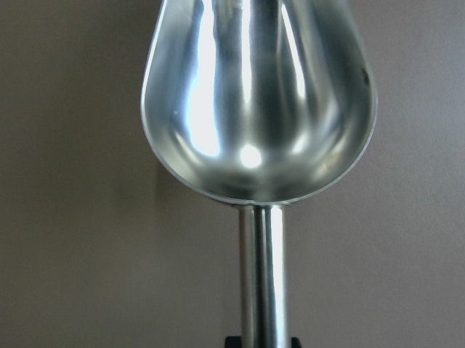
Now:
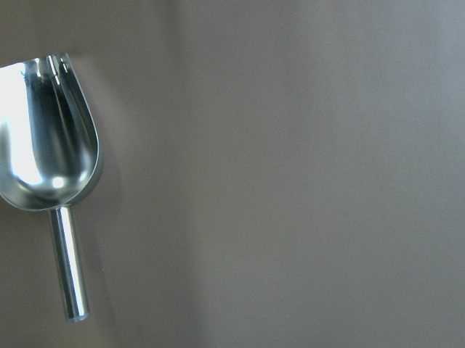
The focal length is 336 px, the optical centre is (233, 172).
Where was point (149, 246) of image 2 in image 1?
[365, 281]
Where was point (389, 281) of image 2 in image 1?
out of view
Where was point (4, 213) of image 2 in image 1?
[152, 193]
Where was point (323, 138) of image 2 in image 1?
out of view
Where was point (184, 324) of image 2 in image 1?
out of view
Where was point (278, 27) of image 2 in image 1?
out of view
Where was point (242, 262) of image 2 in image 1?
out of view
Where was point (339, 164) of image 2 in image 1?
out of view
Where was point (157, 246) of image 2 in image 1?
[377, 283]
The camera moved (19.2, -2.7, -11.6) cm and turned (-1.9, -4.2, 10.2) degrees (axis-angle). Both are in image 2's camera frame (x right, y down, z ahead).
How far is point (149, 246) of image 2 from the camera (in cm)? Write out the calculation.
Match in image 1: (365, 281)
Lens distortion: small
Without the rotation = (365, 281) rotated by (1.9, 4.2, -10.2) degrees = (410, 245)
Disparity in x = 410 − 149 = 261 px
Pixels from centre = 410 − 233 = 177 px
Depth = (focal length × move right − pixels from centre × move ahead) ÷ disparity = (336 × 19.2 − 177 × (-11.6)) ÷ 261 = (6451.2 − (-2053.2)) ÷ 261 = 8504.4 ÷ 261 = 32.6 cm
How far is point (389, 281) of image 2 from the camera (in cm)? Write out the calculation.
Match in image 1: out of view, so can't triangulate
Estimated depth ≈ 32.0 cm
